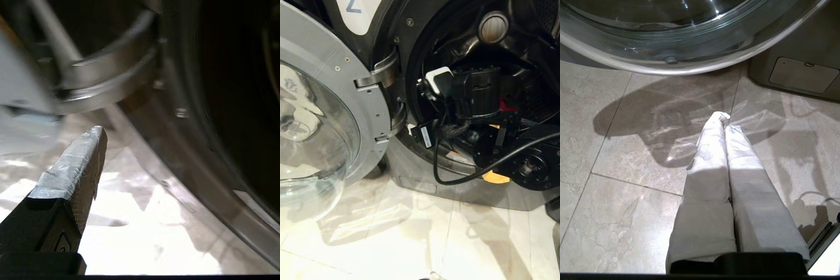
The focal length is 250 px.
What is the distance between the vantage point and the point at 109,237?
0.636 metres

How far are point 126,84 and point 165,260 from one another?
1.731ft

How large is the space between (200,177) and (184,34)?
210 millimetres

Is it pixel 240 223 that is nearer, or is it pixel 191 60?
pixel 191 60

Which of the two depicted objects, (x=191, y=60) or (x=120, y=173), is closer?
(x=191, y=60)

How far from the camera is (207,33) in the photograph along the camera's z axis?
155mm

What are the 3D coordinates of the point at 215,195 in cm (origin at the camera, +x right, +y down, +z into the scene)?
(10.2, 7.4, 32.3)

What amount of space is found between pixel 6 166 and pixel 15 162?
2.3 cm

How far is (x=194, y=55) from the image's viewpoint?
0.523 ft

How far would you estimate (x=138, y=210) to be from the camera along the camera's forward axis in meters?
0.647

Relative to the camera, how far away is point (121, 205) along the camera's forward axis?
657 mm

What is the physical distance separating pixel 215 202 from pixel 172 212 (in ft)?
1.071

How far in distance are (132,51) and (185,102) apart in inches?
2.61

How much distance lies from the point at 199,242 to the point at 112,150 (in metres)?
0.333

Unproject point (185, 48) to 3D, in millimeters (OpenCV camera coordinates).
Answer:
(29, -57, 154)

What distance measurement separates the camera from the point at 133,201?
0.657 metres

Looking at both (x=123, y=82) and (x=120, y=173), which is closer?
(x=123, y=82)

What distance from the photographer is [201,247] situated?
599 mm

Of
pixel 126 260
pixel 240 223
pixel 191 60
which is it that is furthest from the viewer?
pixel 126 260

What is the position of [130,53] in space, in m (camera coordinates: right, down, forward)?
(-0.006, -0.060, 0.177)

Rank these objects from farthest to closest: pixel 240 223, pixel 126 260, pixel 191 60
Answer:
pixel 126 260, pixel 240 223, pixel 191 60

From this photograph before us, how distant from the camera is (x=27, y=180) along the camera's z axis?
0.711 m

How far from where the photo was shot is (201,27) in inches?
5.80
